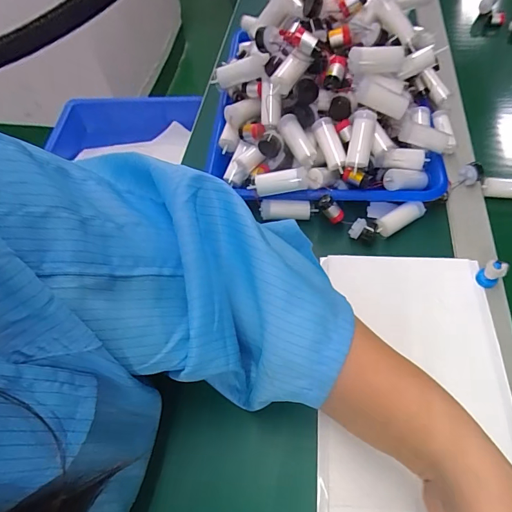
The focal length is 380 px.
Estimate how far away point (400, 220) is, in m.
0.38
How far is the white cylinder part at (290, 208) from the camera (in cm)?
38.1
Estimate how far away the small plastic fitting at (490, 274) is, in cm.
34.7
